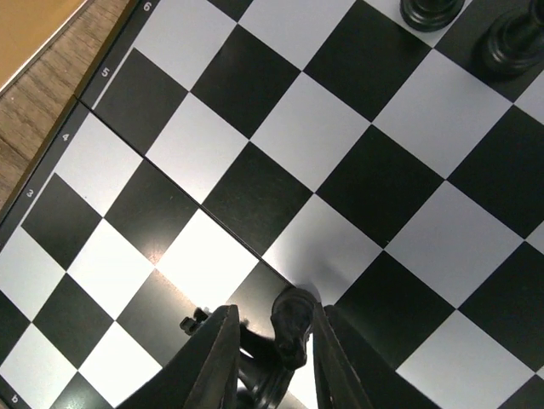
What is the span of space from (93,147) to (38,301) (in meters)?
0.076

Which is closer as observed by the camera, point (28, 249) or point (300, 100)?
point (300, 100)

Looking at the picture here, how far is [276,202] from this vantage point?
125 millimetres

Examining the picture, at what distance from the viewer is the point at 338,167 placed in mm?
120

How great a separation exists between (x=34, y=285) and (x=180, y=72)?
0.383ft

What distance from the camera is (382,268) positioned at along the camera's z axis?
4.64 inches

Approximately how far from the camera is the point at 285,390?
115 mm

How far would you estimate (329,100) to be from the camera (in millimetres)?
119

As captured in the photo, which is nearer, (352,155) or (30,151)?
(352,155)

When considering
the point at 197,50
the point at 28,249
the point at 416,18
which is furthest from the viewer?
the point at 28,249

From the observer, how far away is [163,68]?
13.2 centimetres

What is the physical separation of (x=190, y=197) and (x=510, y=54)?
0.390 feet

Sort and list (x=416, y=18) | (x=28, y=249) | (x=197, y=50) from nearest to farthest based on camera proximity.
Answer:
1. (x=416, y=18)
2. (x=197, y=50)
3. (x=28, y=249)

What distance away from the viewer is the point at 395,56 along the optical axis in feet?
0.374

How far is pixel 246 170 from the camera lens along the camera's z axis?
0.127m

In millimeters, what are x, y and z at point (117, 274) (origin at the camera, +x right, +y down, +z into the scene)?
(-66, 30, 140)

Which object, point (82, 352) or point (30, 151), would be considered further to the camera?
point (30, 151)

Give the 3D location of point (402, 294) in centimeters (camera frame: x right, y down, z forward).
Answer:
(4.6, 3.2, 11.7)

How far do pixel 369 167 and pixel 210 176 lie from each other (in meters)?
0.060

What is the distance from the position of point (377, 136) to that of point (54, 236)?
0.143 metres

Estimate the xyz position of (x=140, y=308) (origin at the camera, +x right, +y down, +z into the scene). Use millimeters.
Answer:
(-56, 44, 139)

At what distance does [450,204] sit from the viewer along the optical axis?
11.2cm

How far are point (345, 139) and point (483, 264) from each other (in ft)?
0.207
